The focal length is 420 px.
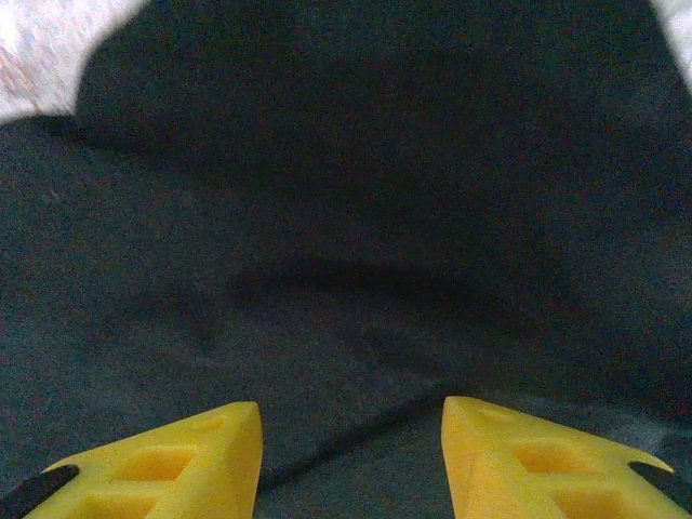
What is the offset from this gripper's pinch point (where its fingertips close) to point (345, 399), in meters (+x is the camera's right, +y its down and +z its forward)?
(-0.002, 0.010, 0.043)

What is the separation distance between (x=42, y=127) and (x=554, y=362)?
160 mm

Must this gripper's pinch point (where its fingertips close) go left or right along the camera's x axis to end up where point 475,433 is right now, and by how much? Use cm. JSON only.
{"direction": "right", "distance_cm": 2.1}

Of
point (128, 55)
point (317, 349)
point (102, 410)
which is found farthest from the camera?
point (102, 410)

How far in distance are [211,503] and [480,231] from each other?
81 mm

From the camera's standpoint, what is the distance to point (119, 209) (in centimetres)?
12.6

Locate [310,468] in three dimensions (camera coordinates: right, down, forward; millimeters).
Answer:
(-13, 75, 152)

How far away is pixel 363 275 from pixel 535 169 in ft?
0.167

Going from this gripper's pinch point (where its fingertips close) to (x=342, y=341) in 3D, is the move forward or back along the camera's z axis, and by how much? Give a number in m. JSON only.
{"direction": "forward", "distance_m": 0.035}

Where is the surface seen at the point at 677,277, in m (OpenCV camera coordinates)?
(0.078, 0.004, 0.099)

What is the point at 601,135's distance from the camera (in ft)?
0.299

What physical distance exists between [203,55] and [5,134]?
0.236ft

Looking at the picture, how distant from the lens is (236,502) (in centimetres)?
7.6

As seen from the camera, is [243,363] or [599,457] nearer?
[599,457]

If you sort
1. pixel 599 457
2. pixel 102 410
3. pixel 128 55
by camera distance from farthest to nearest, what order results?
pixel 102 410 → pixel 128 55 → pixel 599 457

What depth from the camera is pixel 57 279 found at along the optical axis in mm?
142

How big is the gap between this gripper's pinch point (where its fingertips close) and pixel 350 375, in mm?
39

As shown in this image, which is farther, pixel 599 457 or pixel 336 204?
pixel 336 204

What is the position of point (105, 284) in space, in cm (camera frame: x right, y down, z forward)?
(-8.0, 0.8, 13.8)

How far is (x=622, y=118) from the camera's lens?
89mm

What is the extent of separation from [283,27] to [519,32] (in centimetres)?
5.2

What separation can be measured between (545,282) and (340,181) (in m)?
0.058

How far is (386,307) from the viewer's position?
120 mm

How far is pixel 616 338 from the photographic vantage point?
10.8cm

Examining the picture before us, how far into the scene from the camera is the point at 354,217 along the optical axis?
0.111m

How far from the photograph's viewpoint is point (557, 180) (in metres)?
0.097

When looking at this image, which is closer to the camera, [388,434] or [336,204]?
[336,204]
